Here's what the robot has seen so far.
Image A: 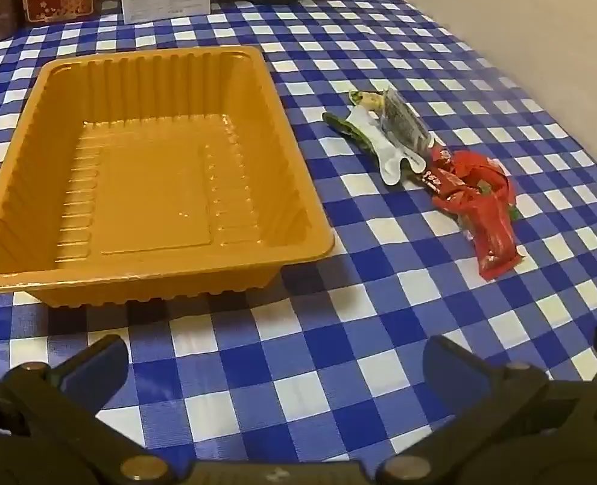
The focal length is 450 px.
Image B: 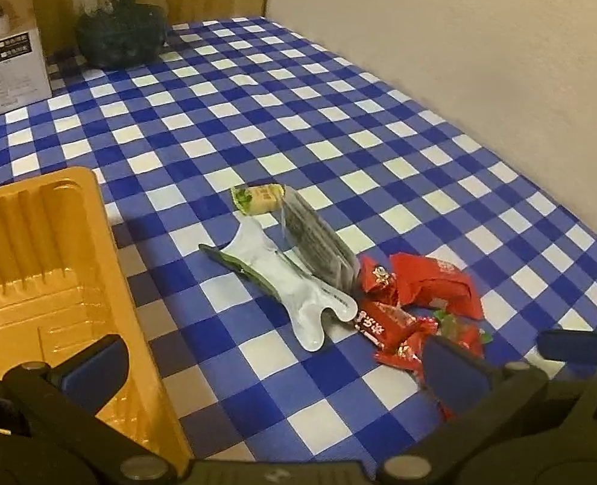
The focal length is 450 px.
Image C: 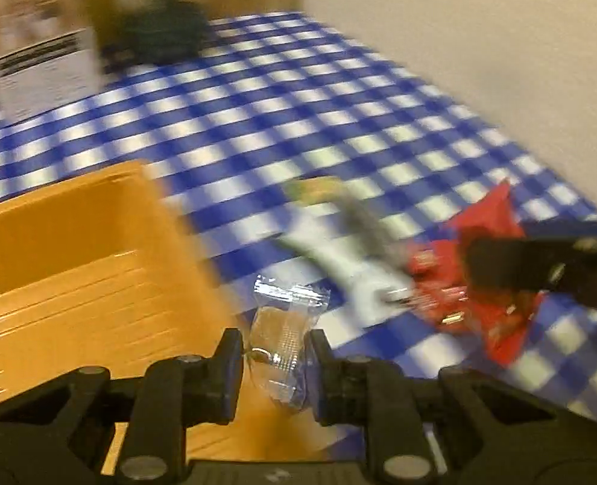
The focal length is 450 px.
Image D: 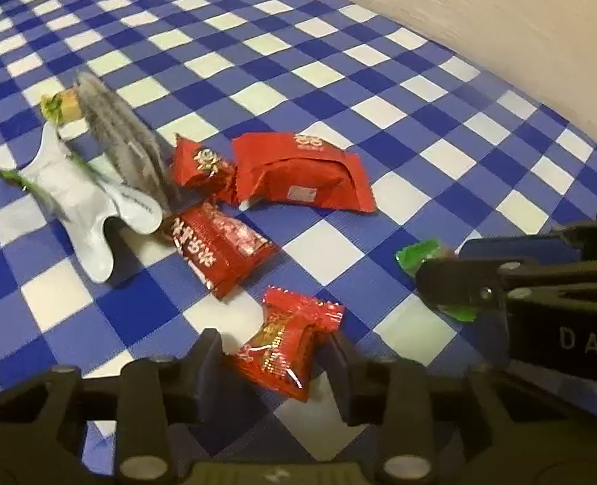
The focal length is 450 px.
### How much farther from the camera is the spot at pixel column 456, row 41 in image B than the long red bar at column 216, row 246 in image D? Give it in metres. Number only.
0.279

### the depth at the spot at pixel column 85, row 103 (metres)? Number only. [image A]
0.393

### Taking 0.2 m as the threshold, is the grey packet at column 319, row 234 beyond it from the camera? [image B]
yes

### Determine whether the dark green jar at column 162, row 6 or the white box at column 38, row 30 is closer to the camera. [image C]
white box

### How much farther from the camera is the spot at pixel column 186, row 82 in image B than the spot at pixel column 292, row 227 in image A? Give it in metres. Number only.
0.221

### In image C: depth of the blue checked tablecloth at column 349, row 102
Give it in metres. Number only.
0.526

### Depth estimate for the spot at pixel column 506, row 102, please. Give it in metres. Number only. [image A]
0.551

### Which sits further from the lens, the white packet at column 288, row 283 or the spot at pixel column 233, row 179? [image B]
spot at pixel column 233, row 179

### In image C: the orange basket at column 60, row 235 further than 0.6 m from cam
no

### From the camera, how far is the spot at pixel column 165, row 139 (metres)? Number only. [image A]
0.402

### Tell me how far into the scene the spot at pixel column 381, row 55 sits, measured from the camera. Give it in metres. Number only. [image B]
0.563

